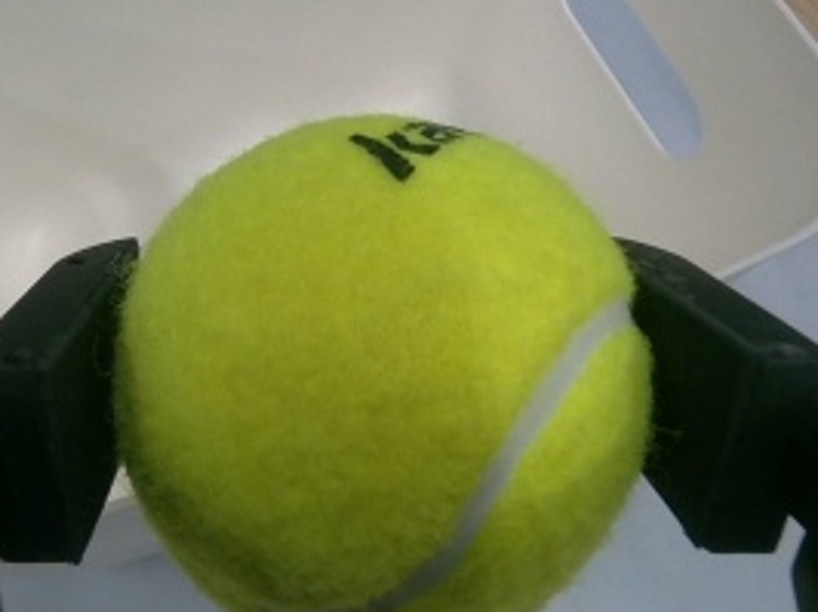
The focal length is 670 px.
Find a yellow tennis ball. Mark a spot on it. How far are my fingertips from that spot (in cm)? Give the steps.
Where the fingertips would meet: at (368, 336), depth ≈ 11.2 cm
Yellow tennis ball: at (385, 367), depth ≈ 6.7 cm
Ahead = object depth - fingertip depth = 6.7 - 11.2 = -4.5 cm
Right of the fingertips ≈ -0.2 cm
Down from the fingertips ≈ 0.0 cm
Distance = √(ahead² + right² + down²) = √((-4.5)² + (-0.2)² + 0.0²) = 4.5 cm
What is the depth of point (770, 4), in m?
0.160
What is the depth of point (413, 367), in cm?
6.7
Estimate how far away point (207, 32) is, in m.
0.264
